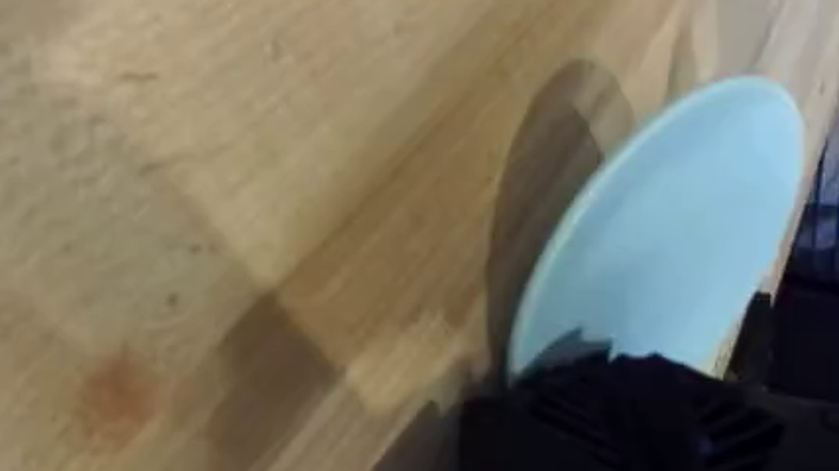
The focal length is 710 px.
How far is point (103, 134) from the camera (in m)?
0.085
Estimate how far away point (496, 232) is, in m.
0.168
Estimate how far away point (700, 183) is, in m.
0.183
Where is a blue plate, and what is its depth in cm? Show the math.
Position in the image: (659, 254)
Edges: (605, 345), (763, 81)
Size in pixels = sqrt((763 - 605)^2 + (345 - 81)^2) = 308 px
Physical size ≈ 7.6 cm
Distance = focal length * physical size / size in pixels = 710 * 7.6 / 308 = 17.5 cm
